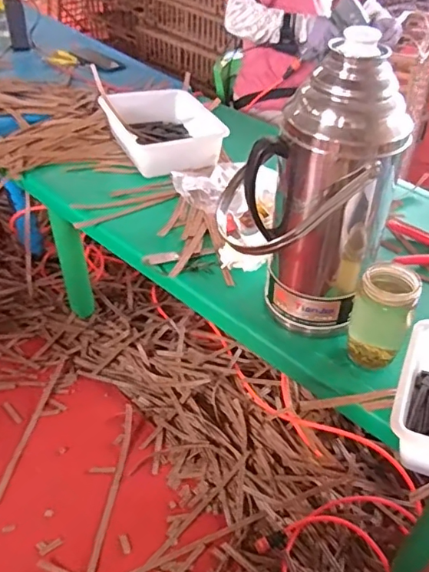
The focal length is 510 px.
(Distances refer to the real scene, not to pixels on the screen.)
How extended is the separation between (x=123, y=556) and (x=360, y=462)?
0.554m

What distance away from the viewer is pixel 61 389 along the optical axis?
1.288 metres

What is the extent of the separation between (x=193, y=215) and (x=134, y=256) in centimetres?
17.1

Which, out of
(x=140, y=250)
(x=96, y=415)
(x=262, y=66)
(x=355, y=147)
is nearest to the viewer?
(x=355, y=147)

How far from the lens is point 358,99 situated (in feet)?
1.824

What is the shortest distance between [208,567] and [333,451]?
0.382 m

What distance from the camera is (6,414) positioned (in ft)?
4.019

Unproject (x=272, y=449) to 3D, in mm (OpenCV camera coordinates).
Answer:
(137, 380, 1148)

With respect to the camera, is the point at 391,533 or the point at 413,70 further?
the point at 413,70

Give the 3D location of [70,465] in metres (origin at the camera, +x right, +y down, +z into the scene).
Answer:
(-0.306, 0.390, 1.120)

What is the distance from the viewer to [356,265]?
67.5cm

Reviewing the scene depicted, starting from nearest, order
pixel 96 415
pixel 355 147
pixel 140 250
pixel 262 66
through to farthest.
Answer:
pixel 355 147, pixel 140 250, pixel 96 415, pixel 262 66

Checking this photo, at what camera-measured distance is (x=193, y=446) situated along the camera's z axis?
1157 mm

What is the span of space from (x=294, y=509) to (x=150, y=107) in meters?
0.973

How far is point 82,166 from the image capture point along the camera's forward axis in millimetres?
1143

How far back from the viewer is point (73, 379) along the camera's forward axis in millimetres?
1315

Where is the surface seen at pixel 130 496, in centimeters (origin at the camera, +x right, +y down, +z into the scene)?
(-17.3, 44.5, 107.1)

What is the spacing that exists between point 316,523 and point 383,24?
139.4 centimetres

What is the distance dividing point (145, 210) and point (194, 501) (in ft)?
1.990

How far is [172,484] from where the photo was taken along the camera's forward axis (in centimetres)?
109.3

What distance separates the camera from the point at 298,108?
1.965 feet

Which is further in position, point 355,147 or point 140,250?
point 140,250

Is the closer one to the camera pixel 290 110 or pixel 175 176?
pixel 290 110
